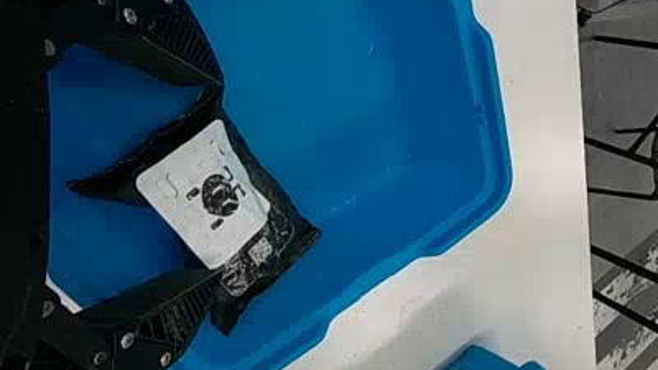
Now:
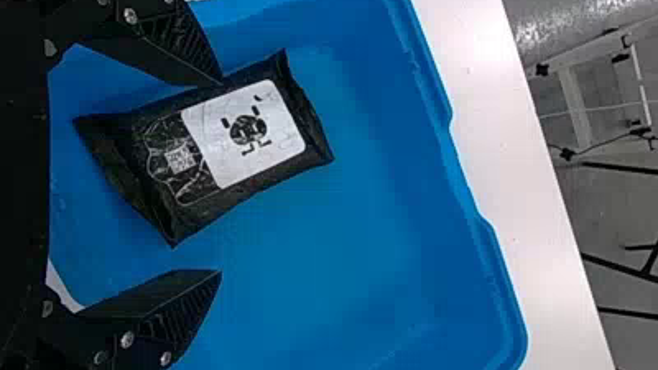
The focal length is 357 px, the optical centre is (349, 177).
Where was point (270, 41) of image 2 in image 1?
out of view
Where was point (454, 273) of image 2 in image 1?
[436, 104]
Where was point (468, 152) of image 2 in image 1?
out of view
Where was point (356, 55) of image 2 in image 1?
out of view
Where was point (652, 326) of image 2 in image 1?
[620, 204]
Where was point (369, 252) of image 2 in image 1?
[334, 75]
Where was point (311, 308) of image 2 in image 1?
[260, 136]
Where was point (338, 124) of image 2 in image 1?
out of view
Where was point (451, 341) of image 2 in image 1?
[425, 182]
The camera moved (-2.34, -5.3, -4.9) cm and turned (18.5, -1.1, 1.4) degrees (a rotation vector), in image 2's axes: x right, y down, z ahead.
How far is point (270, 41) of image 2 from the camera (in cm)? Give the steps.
Same point in image 1: out of view, so can't triangulate
Depth by eye ≈ 23.8 cm
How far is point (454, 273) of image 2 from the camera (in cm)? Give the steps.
Same point in image 1: (436, 104)
Lens distortion: small
With the camera's turn undone = (436, 104) rotated by (-18.5, 1.1, -1.4) degrees = (442, 218)
Disparity in y = 218 - 273 = -55 px
Pixels from centre = 218 - 177 = 41 px
Depth = (focal length · move down - pixels from centre · move ahead) / disparity = (357 · (-5.3) - 41 · (-4.9)) / (-55) = (-1892.1 - (-200.9)) / (-55) = -1691.2 / (-55) = 30.7 cm
